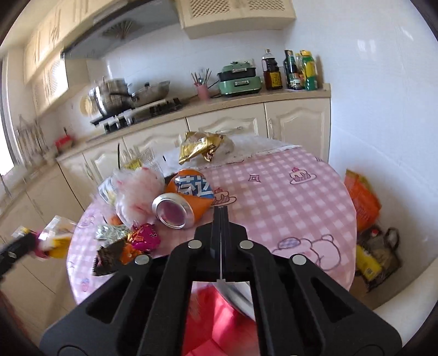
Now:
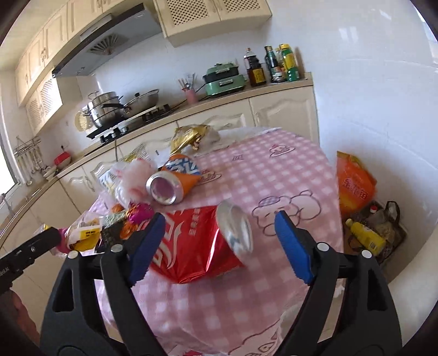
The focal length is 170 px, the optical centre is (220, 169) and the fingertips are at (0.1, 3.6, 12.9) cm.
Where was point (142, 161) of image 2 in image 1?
[147, 172]
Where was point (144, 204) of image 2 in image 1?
[149, 226]
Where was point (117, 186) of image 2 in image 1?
[118, 200]
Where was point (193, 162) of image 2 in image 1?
[206, 181]
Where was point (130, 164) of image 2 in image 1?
[134, 174]
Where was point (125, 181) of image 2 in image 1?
[127, 196]
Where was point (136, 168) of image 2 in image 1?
[140, 180]
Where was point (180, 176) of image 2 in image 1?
[191, 199]
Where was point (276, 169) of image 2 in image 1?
[297, 201]
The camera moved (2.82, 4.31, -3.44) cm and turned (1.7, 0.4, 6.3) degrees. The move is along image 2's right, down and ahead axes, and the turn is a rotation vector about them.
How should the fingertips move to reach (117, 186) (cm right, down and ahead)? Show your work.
Same point in image 1: (118, 200)
Lens distortion: too large to triangulate
Depth by eye ≈ 26.4 cm
Right of the camera ≈ -18.5 cm
Down from the camera ≈ 3.0 cm
Offset = (right, down, depth) - fingertips = (-18.5, 3.0, 26.4) - (0.1, 3.6, 12.9) = (-18.6, -0.6, 13.5) cm
Is that point where the fingertips would close? no
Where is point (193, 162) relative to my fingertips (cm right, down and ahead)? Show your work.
Same point in image 1: (206, 181)
Lens distortion: small
Without the rotation = (206, 181) rotated by (-1.7, -0.4, -6.3) degrees = (206, 188)
Shift in y = 188 - 162 = 26 px
Pixels from centre = 188 - 169 = 19 px
Depth = (focal length * move down - pixels from centre * move ahead) / shift = (170 * 4.31 - 19 * (-3.44)) / 26 = (732.7 - (-65.36)) / 26 = 798.06 / 26 = 30.7 cm
Right of the camera = (x - centre x) * depth / focal length = (193 - 220) * 30.7 / 170 = -4.9 cm
Down from the camera = (y - centre y) * depth / focal length = (162 - 169) * 30.7 / 170 = -1.3 cm
Offset = (right, down, depth) - fingertips = (-4.9, -1.3, 30.7) - (0.1, 3.6, 12.9) = (-5.0, -4.9, 17.8) cm
Is that point where the fingertips would close? no
